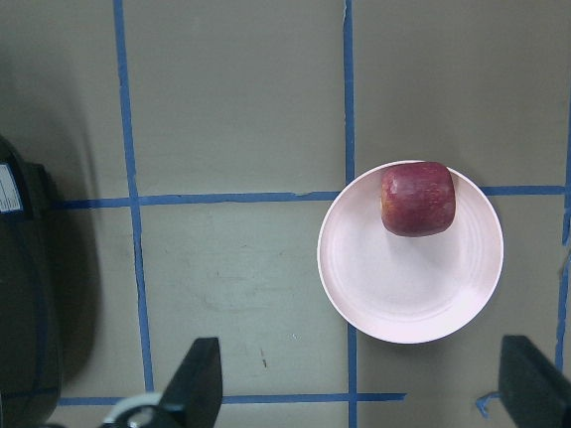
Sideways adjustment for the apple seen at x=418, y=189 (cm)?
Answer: Centering the tool tip on the apple seen at x=418, y=189 calls for a sideways translation of 6.9 cm right.
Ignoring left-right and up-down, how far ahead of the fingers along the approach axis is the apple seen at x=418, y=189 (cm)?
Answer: The fingertips would draw level with the apple seen at x=418, y=189 after a forward move of 28.9 cm.
